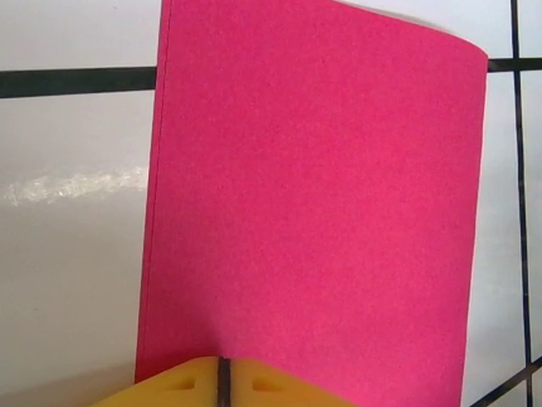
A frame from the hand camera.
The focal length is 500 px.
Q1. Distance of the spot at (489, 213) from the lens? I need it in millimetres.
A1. I'd say 155mm.

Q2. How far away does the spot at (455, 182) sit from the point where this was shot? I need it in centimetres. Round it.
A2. About 14cm.

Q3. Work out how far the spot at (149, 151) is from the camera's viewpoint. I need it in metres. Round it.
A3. The camera is 0.08m from the spot at (149, 151).

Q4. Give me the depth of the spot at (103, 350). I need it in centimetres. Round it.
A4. It's roughly 8cm from the lens.

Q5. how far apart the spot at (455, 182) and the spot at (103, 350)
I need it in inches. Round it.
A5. Around 4in, point to point.

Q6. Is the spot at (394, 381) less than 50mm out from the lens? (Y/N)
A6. N

